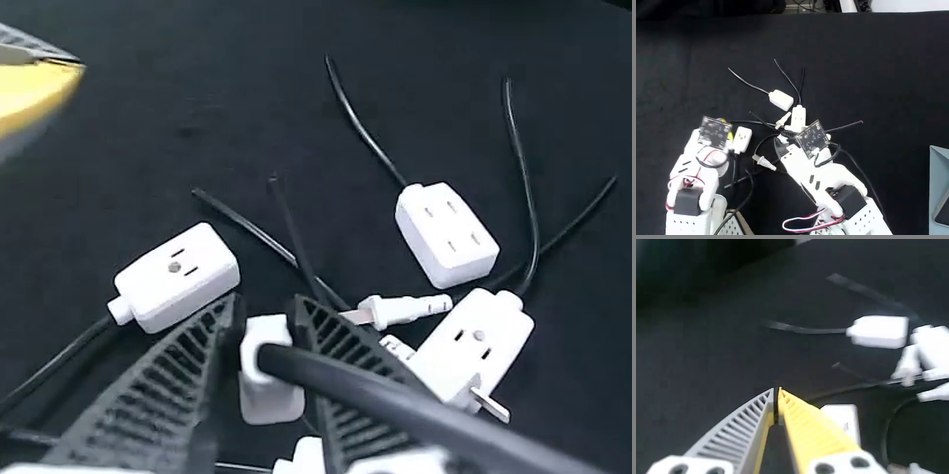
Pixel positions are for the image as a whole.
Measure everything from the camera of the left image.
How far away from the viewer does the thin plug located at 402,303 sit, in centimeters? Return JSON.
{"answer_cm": 22.4}
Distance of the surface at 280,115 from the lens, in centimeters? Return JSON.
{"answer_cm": 30.8}
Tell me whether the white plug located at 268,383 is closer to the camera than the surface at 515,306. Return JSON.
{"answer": true}
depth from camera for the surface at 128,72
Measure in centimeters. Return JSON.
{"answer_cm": 32.4}
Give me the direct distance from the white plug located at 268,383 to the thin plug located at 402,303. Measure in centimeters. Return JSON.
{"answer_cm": 11.7}
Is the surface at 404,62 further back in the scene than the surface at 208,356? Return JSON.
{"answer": true}
